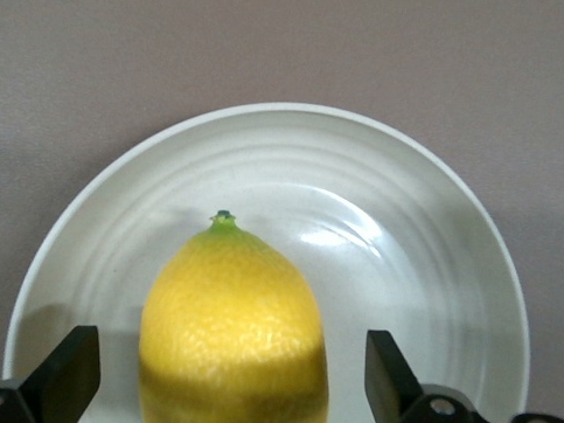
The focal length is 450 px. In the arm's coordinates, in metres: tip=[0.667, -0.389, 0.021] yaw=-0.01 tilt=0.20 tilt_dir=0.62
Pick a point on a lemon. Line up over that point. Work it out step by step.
Lemon: at (234, 328)
Spot straight below the gripper: (233, 351)
Error right in the picture: about -0.004 m
Error up in the picture: about 0.020 m
Picture right, in the arm's axes = (cos(yaw), sin(yaw)) = (cos(-0.01), sin(-0.01)) = (1.000, -0.010)
Picture up, in the arm's axes = (-sin(yaw), cos(yaw)) = (0.010, 1.000)
Move = error right * picture right + error up * picture up = -0.004 * (1.000, -0.010) + 0.020 * (0.010, 1.000) = (-0.004, 0.020) m
Goal = tip + move = (0.667, -0.389) + (-0.004, 0.020) = (0.663, -0.369) m
Length of the move = sqrt((-0.004)^2 + 0.020^2) = 0.02040 m
Already lined up (within 0.02 m)? 0.02040 >= 0.02, so no
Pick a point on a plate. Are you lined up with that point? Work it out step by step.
Plate: at (410, 269)
Spot straight below the gripper: (233, 351)
Error right in the picture: about 0.074 m
Error up in the picture: about 0.025 m
Picture right, in the arm's axes = (cos(yaw), sin(yaw)) = (cos(-0.01), sin(-0.01)) = (1.000, -0.010)
Picture up, in the arm's axes = (-sin(yaw), cos(yaw)) = (0.010, 1.000)
Move = error right * picture right + error up * picture up = 0.074 * (1.000, -0.010) + 0.025 * (0.010, 1.000) = (0.074, 0.024) m
Goal = tip + move = (0.667, -0.389) + (0.074, 0.024) = (0.741, -0.365) m
Length of the move = sqrt(0.074^2 + 0.024^2) = 0.078 m
Lined up (within 0.02 m)? 0.078 >= 0.02, so no
